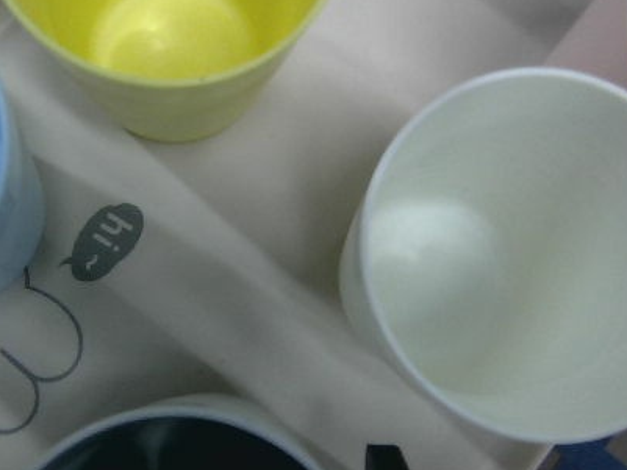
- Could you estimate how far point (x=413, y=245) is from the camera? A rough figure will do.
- Roughly 0.23 m from the viewpoint.
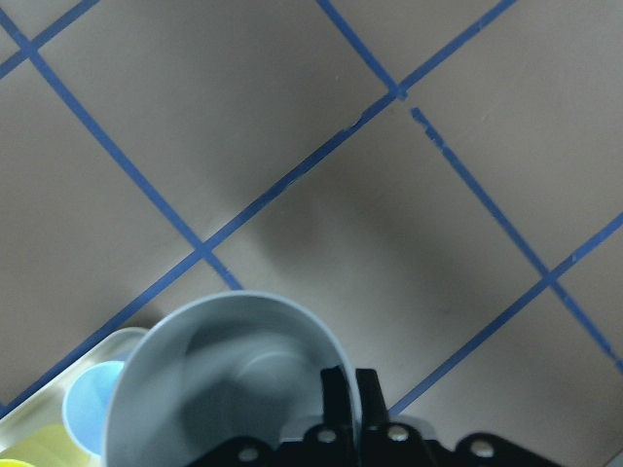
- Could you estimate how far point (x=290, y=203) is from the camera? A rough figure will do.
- Roughly 0.42 m from the viewpoint.
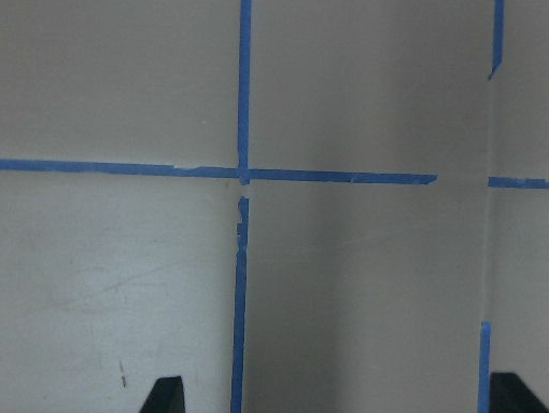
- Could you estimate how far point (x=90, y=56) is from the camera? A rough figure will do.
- Roughly 0.45 m from the viewpoint.
